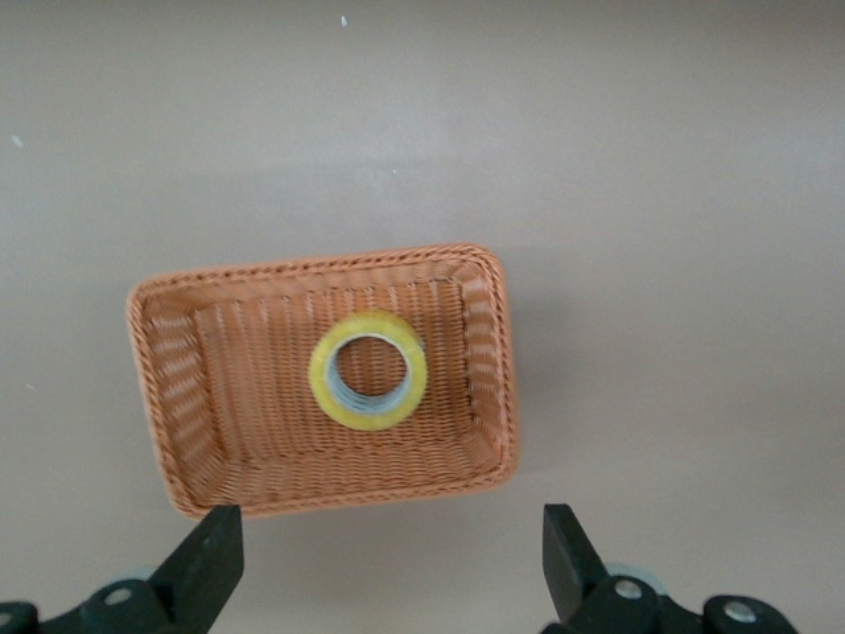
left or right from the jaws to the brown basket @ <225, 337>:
left
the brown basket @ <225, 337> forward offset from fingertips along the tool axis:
36 cm
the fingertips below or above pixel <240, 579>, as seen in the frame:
above
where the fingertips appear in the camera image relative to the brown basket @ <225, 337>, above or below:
below
